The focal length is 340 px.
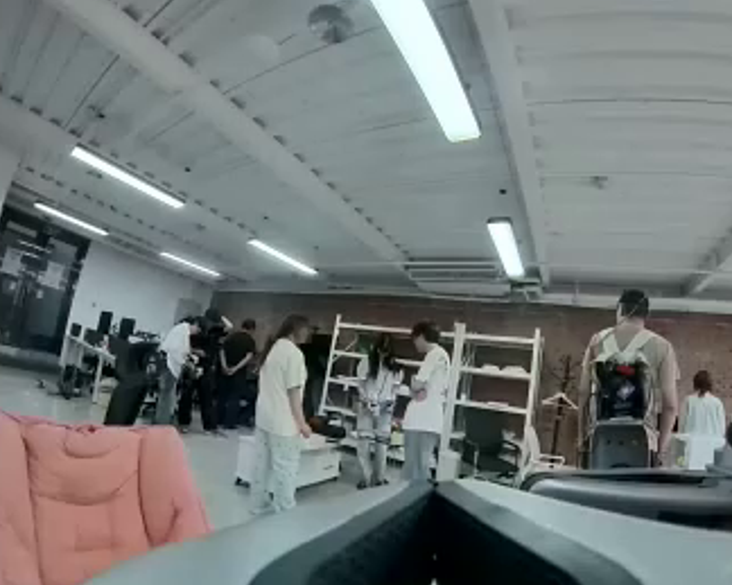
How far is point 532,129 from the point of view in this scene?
2032 millimetres

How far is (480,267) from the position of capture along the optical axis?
4396mm

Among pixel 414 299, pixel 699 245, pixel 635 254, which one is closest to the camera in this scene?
pixel 699 245

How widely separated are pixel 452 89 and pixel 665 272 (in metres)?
3.858

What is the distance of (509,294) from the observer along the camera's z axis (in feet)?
14.913

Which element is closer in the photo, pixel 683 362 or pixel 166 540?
pixel 166 540

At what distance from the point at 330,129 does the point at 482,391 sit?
3529 millimetres

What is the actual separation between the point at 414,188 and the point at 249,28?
1.932m

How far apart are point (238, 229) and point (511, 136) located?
414.9 cm

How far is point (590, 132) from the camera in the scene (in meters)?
1.860

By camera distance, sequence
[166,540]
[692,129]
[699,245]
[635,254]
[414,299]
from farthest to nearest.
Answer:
[414,299], [635,254], [699,245], [692,129], [166,540]

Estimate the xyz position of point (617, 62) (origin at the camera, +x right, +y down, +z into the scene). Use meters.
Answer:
(1.260, -1.272, 1.322)

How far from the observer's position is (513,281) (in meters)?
4.253

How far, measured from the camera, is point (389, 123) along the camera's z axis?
2.381 metres

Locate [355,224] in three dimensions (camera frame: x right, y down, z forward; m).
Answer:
(-0.125, -0.776, 3.920)

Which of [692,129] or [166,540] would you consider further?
[692,129]

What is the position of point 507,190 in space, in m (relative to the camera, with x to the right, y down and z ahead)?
(1.237, -0.938, 2.836)

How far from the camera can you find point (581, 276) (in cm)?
396.8

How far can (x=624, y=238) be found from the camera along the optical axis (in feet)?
9.620

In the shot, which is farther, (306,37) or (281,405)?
(281,405)

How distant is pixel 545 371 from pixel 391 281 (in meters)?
2.699

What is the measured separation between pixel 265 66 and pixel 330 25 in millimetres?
986

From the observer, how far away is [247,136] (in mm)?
2599
